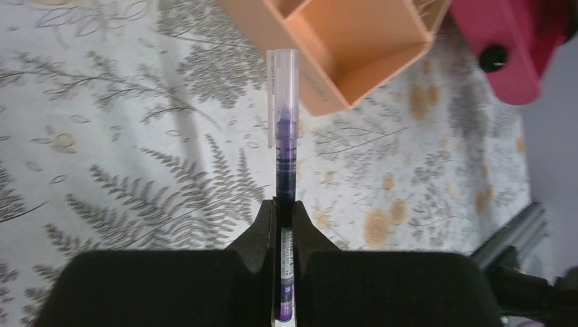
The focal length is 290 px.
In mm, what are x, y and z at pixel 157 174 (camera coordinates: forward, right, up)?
(187, -86, -5)

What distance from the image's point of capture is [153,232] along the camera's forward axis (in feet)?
0.606

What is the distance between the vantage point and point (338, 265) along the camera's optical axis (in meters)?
0.033

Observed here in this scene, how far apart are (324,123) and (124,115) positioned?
165mm

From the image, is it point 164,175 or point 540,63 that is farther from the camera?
point 540,63

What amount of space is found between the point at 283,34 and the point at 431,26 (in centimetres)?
11.9

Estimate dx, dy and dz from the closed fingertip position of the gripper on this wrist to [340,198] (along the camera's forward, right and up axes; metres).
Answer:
(0.133, 0.050, -0.012)

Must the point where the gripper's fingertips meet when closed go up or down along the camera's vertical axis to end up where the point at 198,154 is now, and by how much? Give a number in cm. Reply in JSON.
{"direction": "up", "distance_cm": 2.7}

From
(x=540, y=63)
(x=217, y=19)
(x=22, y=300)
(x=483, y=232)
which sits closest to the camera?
(x=22, y=300)

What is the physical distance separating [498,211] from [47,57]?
62.0 centimetres

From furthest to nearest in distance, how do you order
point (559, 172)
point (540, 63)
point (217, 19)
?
point (559, 172), point (540, 63), point (217, 19)

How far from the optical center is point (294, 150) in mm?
136

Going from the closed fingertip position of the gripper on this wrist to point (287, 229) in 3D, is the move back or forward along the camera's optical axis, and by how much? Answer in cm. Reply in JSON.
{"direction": "back", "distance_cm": 4.9}

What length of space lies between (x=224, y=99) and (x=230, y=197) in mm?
73

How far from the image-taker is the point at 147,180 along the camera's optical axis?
0.602 ft

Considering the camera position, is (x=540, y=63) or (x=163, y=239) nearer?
(x=163, y=239)

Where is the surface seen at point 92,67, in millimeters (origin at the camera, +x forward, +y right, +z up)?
(168, -115, 57)

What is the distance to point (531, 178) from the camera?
25.41 inches

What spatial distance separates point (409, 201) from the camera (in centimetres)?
35.0

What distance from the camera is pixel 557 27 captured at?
0.400 metres

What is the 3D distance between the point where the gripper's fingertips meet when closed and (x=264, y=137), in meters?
0.097

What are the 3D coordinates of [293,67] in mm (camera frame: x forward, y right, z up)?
(132, 1, 44)

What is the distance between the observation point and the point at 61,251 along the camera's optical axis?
0.516 feet

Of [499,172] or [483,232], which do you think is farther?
[499,172]

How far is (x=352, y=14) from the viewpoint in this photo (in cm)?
23.3

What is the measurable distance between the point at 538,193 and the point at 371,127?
23.26 inches

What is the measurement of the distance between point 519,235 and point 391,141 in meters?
0.419
